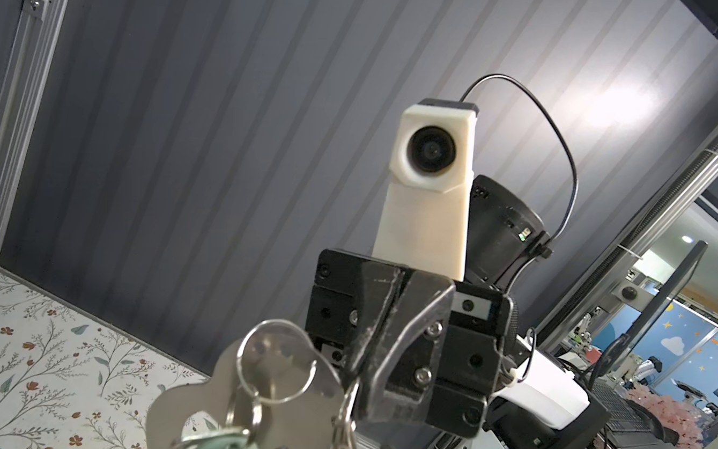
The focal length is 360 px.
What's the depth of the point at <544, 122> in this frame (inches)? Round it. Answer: Approx. 25 inches.
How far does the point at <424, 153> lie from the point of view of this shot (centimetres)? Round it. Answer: Approx. 18 centimetres.
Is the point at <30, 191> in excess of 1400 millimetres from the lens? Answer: No.
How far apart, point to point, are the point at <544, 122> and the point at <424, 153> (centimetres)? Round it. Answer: Approx. 56 centimetres.
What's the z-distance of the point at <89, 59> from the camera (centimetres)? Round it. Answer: Approx. 57 centimetres.
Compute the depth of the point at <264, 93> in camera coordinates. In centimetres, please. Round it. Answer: Approx. 60 centimetres.
